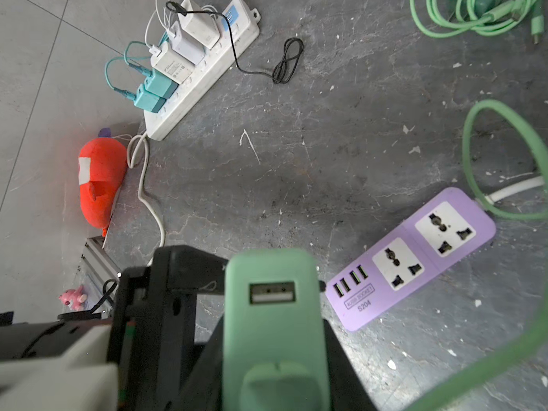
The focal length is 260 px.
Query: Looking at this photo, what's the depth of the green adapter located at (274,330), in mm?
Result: 66
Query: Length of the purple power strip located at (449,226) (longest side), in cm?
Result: 15.9
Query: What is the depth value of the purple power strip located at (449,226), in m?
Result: 0.227
